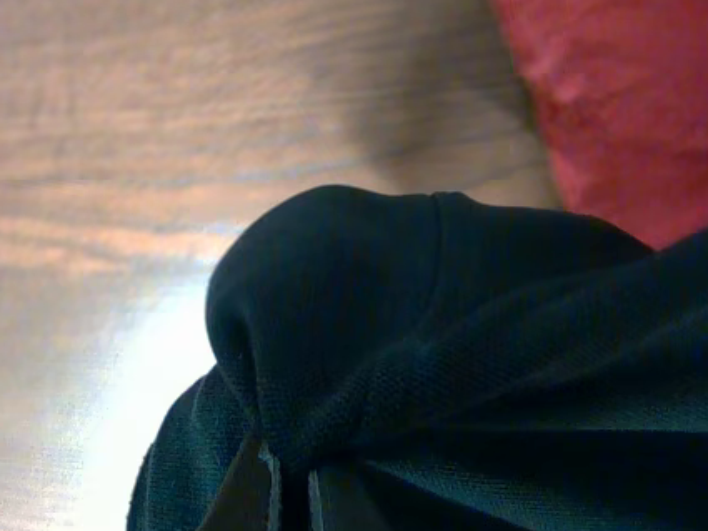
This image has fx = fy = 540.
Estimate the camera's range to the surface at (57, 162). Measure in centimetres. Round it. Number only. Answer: 29
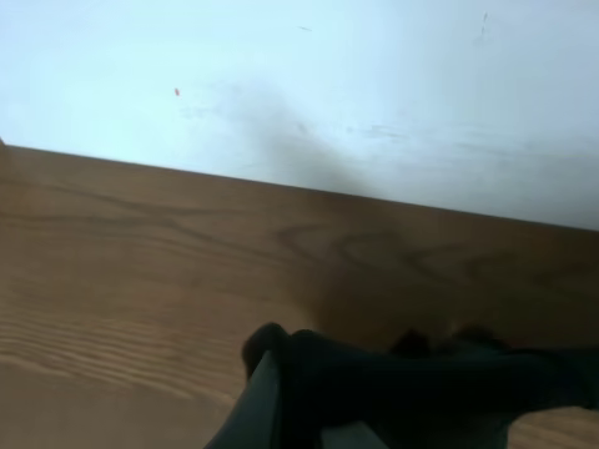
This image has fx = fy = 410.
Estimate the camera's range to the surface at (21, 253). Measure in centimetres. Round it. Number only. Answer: 60
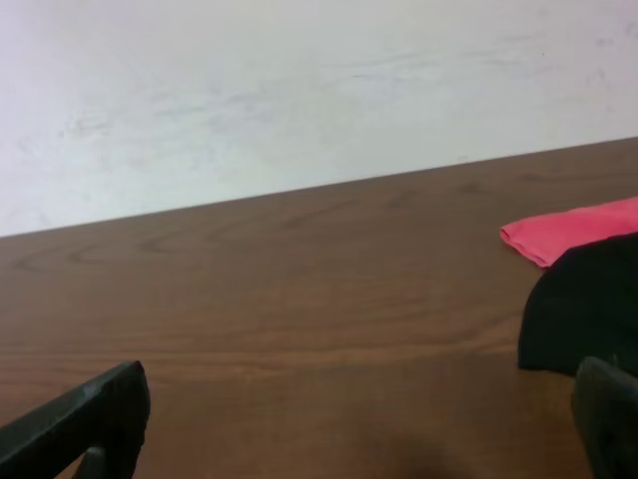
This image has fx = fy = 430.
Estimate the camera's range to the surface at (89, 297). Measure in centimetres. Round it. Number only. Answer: 50
